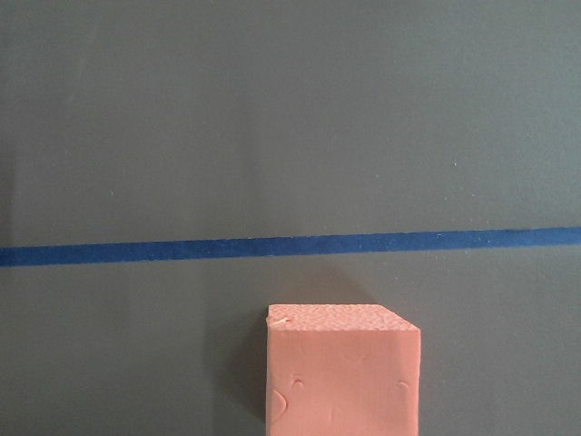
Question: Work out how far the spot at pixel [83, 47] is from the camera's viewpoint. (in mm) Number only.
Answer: 221

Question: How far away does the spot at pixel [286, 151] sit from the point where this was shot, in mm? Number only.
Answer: 224

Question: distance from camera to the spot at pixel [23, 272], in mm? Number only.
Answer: 216

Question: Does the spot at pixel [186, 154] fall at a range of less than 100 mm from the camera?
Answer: No.

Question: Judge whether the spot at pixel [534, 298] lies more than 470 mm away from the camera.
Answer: No.

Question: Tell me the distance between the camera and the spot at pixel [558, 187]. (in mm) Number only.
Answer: 231

